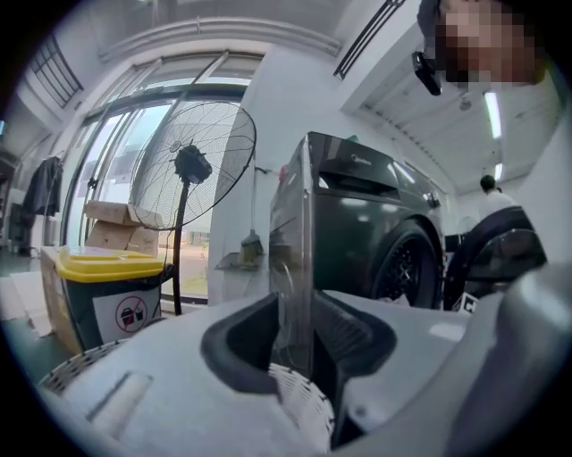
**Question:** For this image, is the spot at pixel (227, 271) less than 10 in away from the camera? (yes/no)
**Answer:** no

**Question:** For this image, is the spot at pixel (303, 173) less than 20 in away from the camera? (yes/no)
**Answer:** yes

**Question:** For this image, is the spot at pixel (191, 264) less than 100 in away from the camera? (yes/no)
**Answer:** yes

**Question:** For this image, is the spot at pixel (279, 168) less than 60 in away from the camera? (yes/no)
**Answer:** yes

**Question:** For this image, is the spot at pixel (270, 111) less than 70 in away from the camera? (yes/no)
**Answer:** yes

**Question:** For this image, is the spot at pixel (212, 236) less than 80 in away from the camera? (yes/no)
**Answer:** yes

